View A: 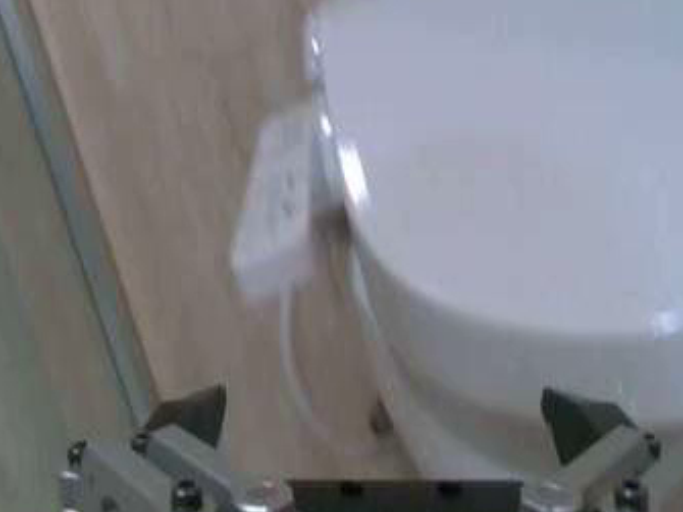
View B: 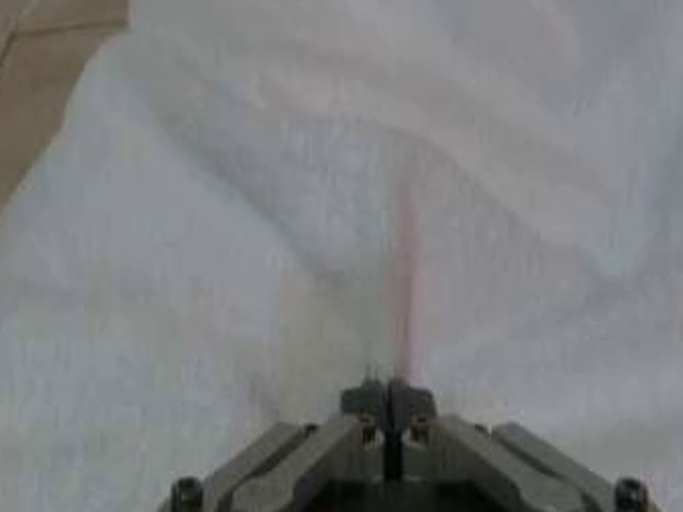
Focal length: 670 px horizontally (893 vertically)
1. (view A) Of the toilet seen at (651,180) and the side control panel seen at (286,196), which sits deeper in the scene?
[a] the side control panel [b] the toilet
[a] the side control panel
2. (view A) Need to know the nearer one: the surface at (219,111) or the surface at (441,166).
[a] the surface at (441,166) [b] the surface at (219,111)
[a] the surface at (441,166)
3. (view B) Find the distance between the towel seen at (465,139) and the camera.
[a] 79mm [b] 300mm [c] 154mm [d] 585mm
[b] 300mm
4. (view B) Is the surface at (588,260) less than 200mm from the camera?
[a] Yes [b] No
[b] No
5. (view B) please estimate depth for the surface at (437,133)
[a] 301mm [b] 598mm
[a] 301mm
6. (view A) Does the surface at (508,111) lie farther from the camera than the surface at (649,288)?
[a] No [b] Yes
[b] Yes
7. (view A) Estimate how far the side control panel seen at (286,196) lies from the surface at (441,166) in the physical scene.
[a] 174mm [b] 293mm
[a] 174mm
